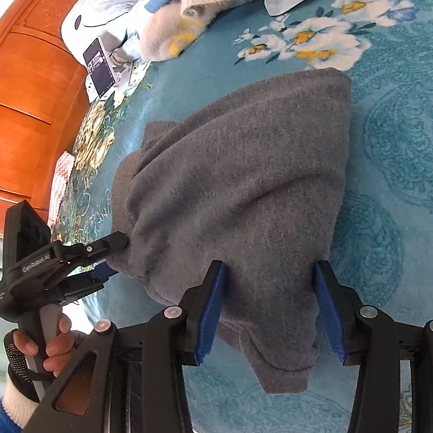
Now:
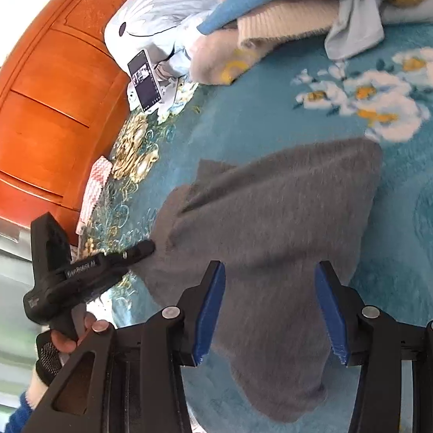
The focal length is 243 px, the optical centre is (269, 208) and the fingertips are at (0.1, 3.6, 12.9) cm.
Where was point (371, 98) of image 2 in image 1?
[310, 40]
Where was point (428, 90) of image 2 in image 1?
[368, 25]
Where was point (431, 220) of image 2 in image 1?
[383, 140]
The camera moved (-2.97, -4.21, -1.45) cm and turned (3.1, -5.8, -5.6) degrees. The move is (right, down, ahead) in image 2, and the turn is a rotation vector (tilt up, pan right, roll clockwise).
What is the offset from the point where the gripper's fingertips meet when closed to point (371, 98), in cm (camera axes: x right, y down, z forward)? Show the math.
Same point in image 1: (310, 40)
Lens distortion: too large to triangulate
Depth ≈ 23.1 cm
Right of the camera ≈ 11.3 cm
Down from the camera ≈ -12.1 cm
From the fingertips = (right, down, depth) - fingertips = (11.3, -12.1, 23.1) - (0.1, 3.6, 12.9) = (11.2, -15.7, 10.2) cm
If I closed now, would that point be between the fingertips? no
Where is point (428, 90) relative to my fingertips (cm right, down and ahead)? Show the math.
Same point in image 1: (368, 25)
Lens distortion: too large to triangulate
Depth ≈ 19.0 cm
Right of the camera ≈ 16.6 cm
Down from the camera ≈ -12.3 cm
From the fingertips = (right, down, depth) - fingertips = (16.6, -12.3, 19.0) - (0.1, 3.6, 12.9) = (16.5, -15.9, 6.1) cm
If I closed now, would that point be between the fingertips? no
